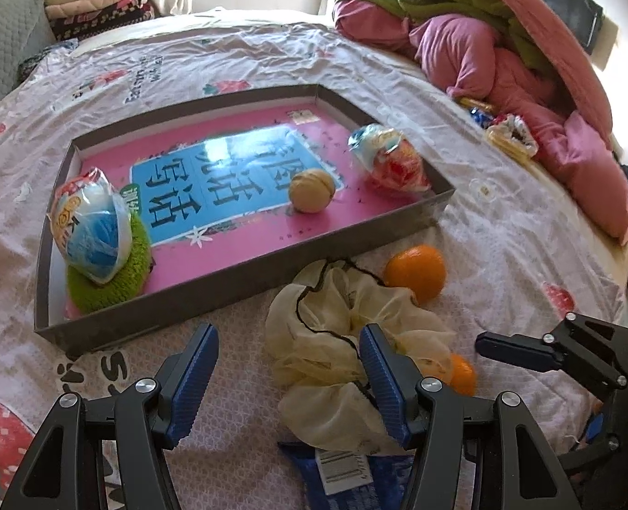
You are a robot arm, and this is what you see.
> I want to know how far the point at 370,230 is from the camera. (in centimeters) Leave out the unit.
17.8
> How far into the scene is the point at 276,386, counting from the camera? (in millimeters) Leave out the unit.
130
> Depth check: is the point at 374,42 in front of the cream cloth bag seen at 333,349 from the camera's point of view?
No
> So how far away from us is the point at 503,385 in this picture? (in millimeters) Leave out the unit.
147
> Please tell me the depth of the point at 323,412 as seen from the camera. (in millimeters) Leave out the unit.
101
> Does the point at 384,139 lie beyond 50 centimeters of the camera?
No
